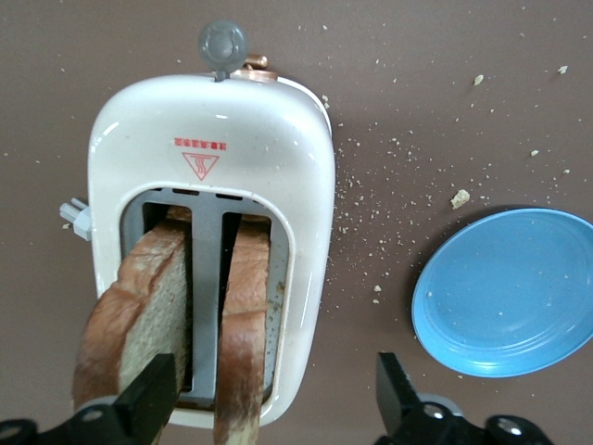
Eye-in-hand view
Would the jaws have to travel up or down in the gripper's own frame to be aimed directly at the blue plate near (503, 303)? Down.
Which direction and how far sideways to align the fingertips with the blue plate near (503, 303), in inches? 9.0 inches to the right.
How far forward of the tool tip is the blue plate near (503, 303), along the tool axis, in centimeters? ~21.6 centimeters.
